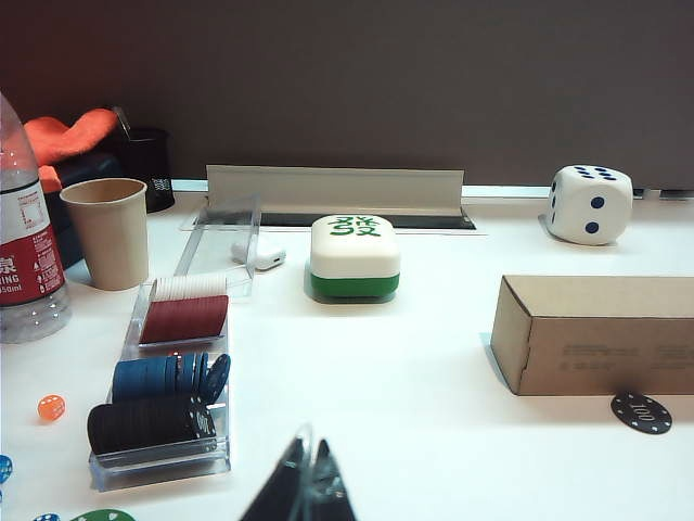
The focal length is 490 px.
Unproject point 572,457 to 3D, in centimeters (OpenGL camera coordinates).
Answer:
(13.5, -12.2, -30.9)

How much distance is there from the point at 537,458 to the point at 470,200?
497mm

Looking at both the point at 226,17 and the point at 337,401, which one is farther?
the point at 226,17

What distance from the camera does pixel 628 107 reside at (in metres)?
0.701

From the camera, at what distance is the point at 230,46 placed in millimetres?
654

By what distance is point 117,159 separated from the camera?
23.75 inches

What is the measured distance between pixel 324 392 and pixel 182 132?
1.642ft

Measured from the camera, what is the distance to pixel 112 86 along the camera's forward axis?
67.5 centimetres

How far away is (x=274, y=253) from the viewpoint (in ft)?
1.727

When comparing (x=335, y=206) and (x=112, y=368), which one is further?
(x=335, y=206)

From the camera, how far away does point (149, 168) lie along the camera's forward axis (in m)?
0.654

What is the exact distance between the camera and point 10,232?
36.0cm

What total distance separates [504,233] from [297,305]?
1.024 feet

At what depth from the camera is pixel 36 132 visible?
61.5 cm

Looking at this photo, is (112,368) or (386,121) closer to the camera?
(112,368)

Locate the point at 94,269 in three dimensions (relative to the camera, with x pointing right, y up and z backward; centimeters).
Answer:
(-24.9, -0.7, -47.1)

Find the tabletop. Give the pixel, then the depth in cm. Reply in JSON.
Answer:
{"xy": [433, 435], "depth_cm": 32.2}

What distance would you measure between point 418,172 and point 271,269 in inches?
11.17
